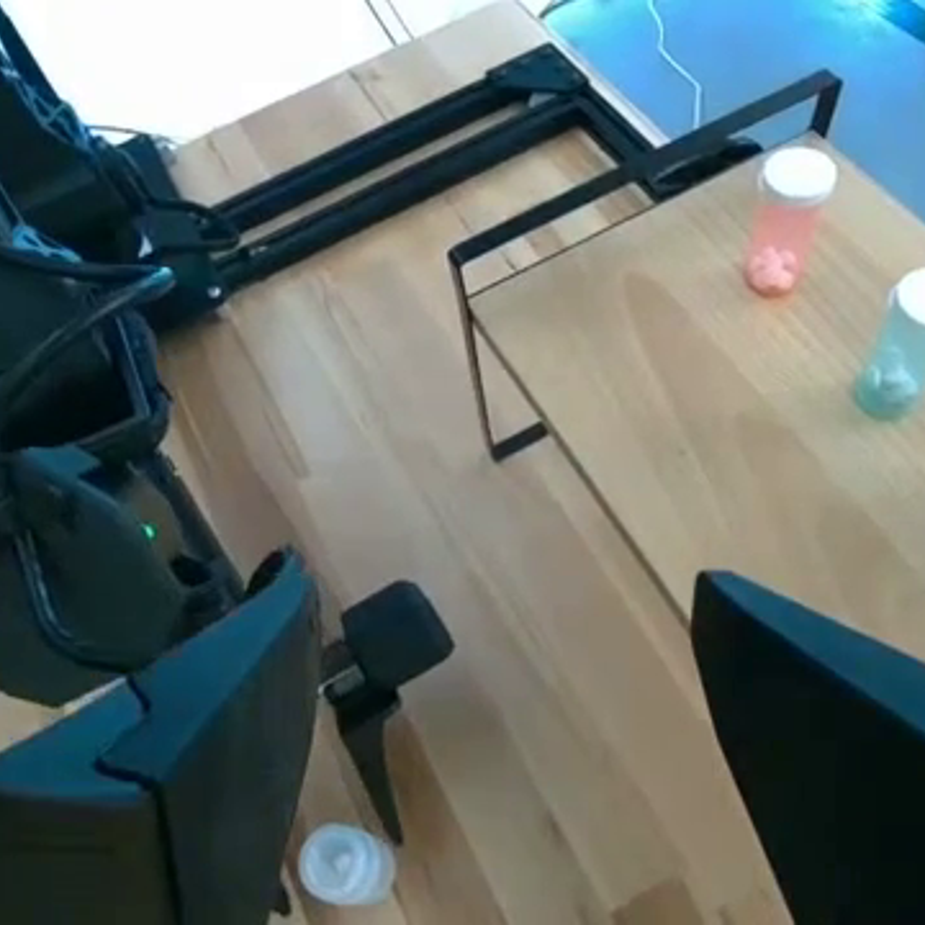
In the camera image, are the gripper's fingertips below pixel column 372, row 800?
no

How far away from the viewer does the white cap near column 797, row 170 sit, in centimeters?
approximately 32cm

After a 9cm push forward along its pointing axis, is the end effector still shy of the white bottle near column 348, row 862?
yes

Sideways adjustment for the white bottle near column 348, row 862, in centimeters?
5cm left

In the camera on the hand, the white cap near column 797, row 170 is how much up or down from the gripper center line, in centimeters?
5cm up

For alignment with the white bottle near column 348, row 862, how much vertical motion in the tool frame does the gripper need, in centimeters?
24cm down

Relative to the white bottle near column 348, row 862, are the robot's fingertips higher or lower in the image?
higher

